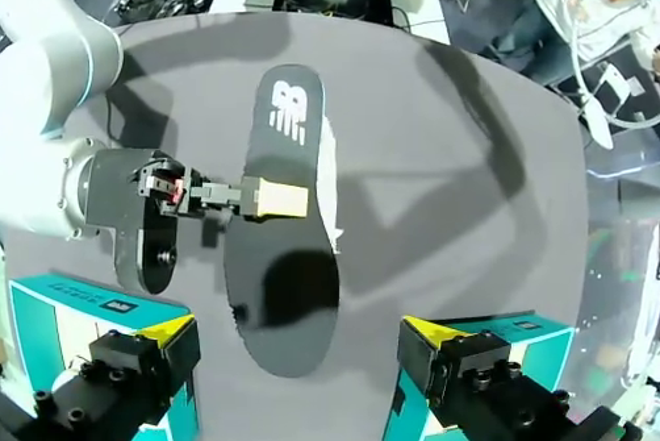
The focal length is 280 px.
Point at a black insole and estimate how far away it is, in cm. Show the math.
Position in the image: (282, 271)
Opposite edges: (228, 226), (321, 218)
Apparent size = √((321 − 228)² + (226 − 218)²) = 93 px
Real size ≈ 7.2 cm
Distance = focal length × real size / apparent size = 280 × 7.2 / 93 = 21.7 cm
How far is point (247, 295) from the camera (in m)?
0.20
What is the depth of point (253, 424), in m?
0.44
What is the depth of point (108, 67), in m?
0.22
